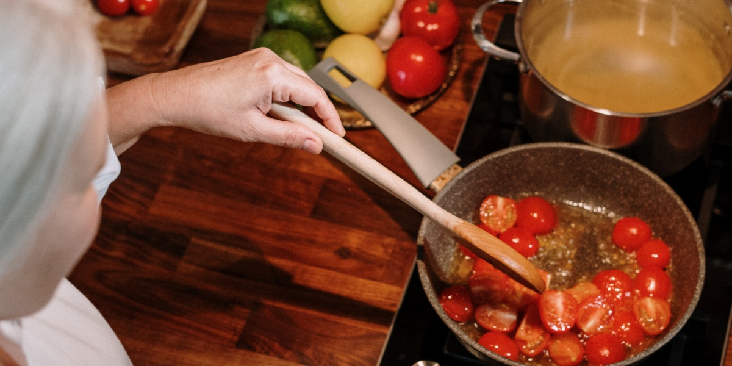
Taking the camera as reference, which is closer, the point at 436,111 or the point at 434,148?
the point at 434,148

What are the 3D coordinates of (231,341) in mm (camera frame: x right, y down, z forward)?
(-166, 197, 678)

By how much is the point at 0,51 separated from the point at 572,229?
66 centimetres

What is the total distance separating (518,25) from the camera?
69cm

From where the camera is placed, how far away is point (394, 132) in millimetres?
689

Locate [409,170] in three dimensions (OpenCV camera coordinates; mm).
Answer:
(63, -18, 786)

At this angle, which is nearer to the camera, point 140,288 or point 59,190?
point 59,190

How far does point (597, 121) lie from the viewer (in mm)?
635

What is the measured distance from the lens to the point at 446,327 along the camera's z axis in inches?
26.3

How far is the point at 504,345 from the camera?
0.59 m

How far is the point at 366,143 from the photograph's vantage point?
2.70 ft

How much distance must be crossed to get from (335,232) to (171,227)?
233 mm

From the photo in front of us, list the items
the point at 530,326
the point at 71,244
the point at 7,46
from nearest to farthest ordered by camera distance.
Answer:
the point at 7,46 → the point at 71,244 → the point at 530,326

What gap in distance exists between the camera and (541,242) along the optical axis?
0.71 meters

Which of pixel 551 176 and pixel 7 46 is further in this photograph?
pixel 551 176

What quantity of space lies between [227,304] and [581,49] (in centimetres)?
61

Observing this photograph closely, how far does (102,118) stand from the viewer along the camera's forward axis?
0.30 m

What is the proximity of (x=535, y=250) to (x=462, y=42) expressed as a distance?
1.28 ft

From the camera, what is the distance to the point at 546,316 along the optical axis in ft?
1.95

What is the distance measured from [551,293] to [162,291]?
487 mm

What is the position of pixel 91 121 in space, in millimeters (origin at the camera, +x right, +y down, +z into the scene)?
(-140, -31, 279)

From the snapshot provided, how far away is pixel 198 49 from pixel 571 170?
0.65 metres

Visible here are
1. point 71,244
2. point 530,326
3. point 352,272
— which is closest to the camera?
point 71,244
